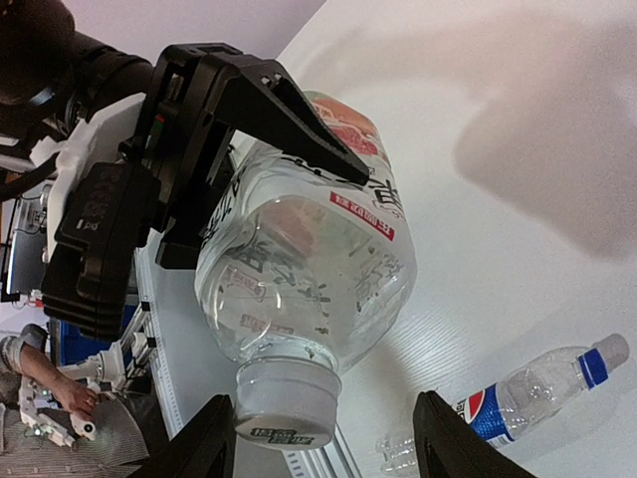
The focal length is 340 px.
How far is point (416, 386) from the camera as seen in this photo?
1.116 ft

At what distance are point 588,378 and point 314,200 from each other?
263mm

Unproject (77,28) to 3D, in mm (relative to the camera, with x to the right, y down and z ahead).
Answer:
(-458, -395, 440)

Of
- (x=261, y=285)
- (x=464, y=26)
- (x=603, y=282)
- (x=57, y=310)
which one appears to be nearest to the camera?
(x=57, y=310)

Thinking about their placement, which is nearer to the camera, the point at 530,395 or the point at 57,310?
the point at 57,310

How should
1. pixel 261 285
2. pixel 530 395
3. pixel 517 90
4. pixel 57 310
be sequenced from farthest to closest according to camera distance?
pixel 517 90 → pixel 530 395 → pixel 261 285 → pixel 57 310

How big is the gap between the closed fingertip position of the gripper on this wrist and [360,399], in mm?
329

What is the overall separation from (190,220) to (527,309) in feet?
0.974

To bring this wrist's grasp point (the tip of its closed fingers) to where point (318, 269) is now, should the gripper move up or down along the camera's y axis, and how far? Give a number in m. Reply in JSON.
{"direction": "up", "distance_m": 0.042}

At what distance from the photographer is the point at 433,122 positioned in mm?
378

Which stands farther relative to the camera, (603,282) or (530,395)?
(530,395)

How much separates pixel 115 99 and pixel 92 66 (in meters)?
0.027

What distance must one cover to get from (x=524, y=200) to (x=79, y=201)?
1.139ft

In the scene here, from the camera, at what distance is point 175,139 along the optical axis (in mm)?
126

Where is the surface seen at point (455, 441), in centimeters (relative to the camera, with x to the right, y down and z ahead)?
(3.0, 4.6, 6.3)

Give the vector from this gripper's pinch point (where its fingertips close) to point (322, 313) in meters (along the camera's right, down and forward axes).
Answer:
(0.000, -0.028, 0.019)

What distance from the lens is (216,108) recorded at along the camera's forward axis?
0.118 m

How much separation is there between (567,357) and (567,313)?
0.041 m

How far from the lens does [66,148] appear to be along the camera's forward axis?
0.082 m

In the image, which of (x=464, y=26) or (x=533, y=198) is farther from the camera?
(x=464, y=26)

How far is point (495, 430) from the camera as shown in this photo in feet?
0.737

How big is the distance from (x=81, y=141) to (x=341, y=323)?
0.348 feet

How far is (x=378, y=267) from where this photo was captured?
122 millimetres

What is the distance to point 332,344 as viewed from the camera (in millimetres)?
109

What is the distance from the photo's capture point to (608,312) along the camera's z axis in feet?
0.731

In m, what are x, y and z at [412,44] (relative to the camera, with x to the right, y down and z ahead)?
(0.130, -0.271, 0.412)

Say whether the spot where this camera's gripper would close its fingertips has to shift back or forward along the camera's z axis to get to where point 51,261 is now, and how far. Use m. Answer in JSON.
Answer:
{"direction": "back", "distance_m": 0.027}
